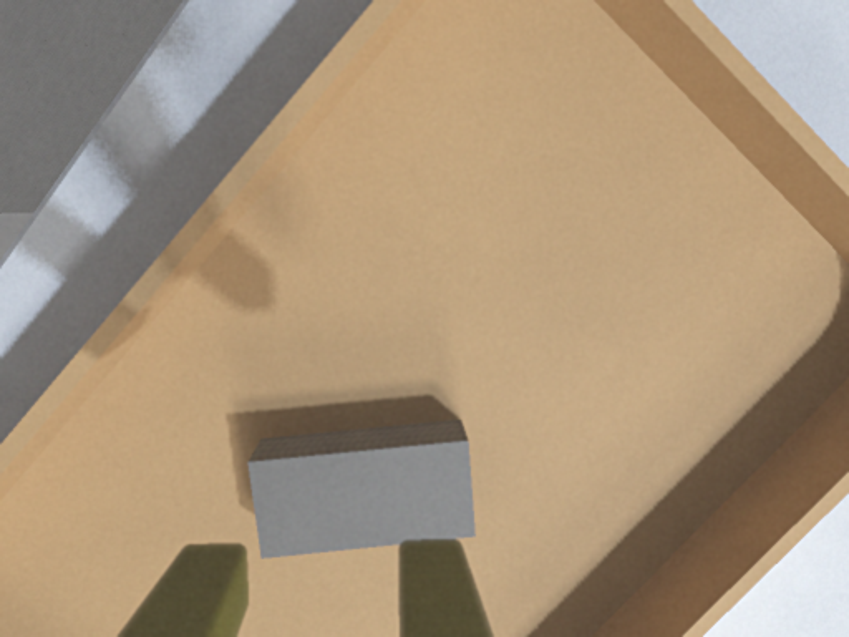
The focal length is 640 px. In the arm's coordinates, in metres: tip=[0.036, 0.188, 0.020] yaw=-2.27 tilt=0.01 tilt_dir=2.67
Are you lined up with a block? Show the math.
Block: pixel (362, 488)
Going straight down, the gripper lands at: (352, 415)
Offset right in the picture: about 0.003 m
Offset up in the picture: about -0.013 m
Picture right, in the arm's axes = (cos(yaw), sin(yaw)) = (cos(-2.27), sin(-2.27)) = (-0.644, -0.765)
Picture up, in the arm's axes = (-sin(yaw), cos(yaw)) = (0.765, -0.644)
Move = offset right * picture right + offset up * picture up = 0.003 * (-0.644, -0.765) + (-0.013) * (0.765, -0.644) = (-0.012, 0.006) m
Goal = tip + move = (0.036, 0.188) + (-0.012, 0.006) = (0.024, 0.194) m
Distance to move = sqrt((-0.012)^2 + 0.006^2) = 0.013 m
Lined up (within 0.02 m)? 0.013 < 0.02, so yes
